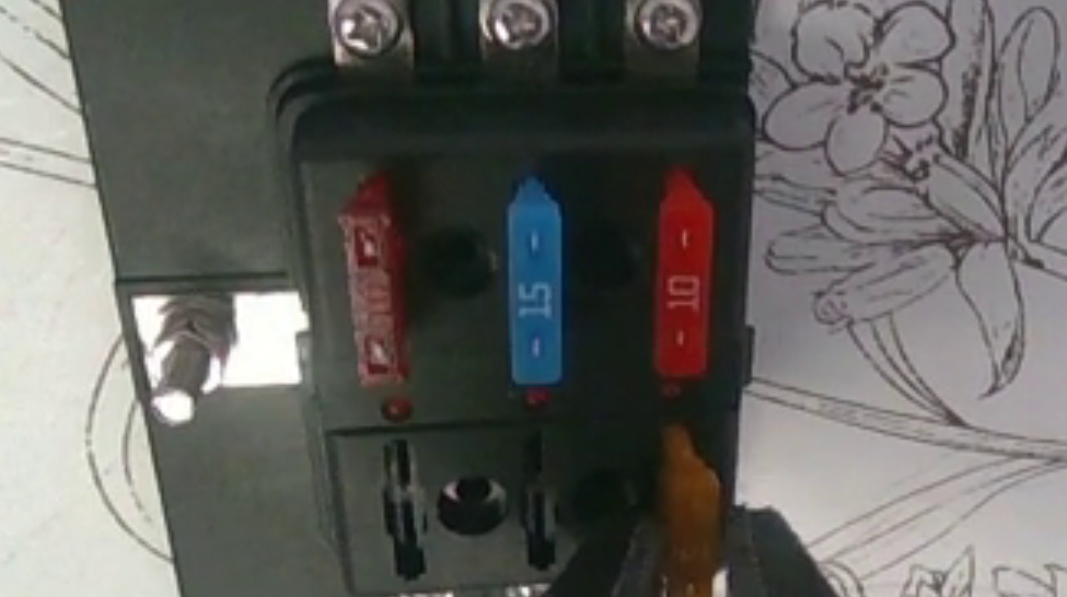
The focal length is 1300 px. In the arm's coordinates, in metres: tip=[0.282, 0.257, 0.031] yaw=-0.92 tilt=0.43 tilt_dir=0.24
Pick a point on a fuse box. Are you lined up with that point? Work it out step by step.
Fuse box: pixel (425, 191)
Going straight down, the gripper lands at: (660, 537)
Gap right in the image ≈ -0.023 m
Gap up in the image ≈ 0.043 m
Image right, in the arm's axes = (cos(yaw), sin(yaw)) = (cos(-0.92), sin(-0.92)) = (0.606, -0.796)
Image up, in the arm's axes = (-sin(yaw), cos(yaw)) = (0.796, 0.606)
Move = gap right × image right + gap up × image up = -0.023 × (0.606, -0.796) + 0.043 × (0.796, 0.606) = (0.020, 0.044) m
Goal = tip + move = (0.282, 0.257) + (0.020, 0.044) = (0.302, 0.301) m
Distance to move = √(0.020² + 0.044²) = 0.048 m
Lined up (within 0.02 m)? 0.048 ≥ 0.02, so no
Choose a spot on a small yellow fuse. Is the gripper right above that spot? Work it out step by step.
Small yellow fuse: pixel (687, 496)
Going straight down, the gripper lands at: (660, 537)
Gap right in the image ≈ 0.002 m
Gap up in the image ≈ 0.008 m
Image right, in the arm's axes = (cos(yaw), sin(yaw)) = (cos(-0.92), sin(-0.92)) = (0.606, -0.796)
Image up, in the arm's axes = (-sin(yaw), cos(yaw)) = (0.796, 0.606)
Move = gap right × image right + gap up × image up = 0.002 × (0.606, -0.796) + 0.008 × (0.796, 0.606) = (0.008, 0.003) m
Goal = tip + move = (0.282, 0.257) + (0.008, 0.003) = (0.290, 0.260) m
Distance to move = √(0.008² + 0.003²) = 0.009 m
Lined up (within 0.02 m)? 0.009 < 0.02, so yes
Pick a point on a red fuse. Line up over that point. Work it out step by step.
Red fuse: pixel (687, 218)
Going straight down, the gripper lands at: (660, 537)
Gap right in the image ≈ 0.002 m
Gap up in the image ≈ 0.040 m
Image right, in the arm's axes = (cos(yaw), sin(yaw)) = (cos(-0.92), sin(-0.92)) = (0.606, -0.796)
Image up, in the arm's axes = (-sin(yaw), cos(yaw)) = (0.796, 0.606)
Move = gap right × image right + gap up × image up = 0.002 × (0.606, -0.796) + 0.040 × (0.796, 0.606) = (0.033, 0.023) m
Goal = tip + move = (0.282, 0.257) + (0.033, 0.023) = (0.315, 0.280) m
Distance to move = √(0.033² + 0.023²) = 0.040 m
Already lined up (within 0.02 m)? 0.040 ≥ 0.02, so no
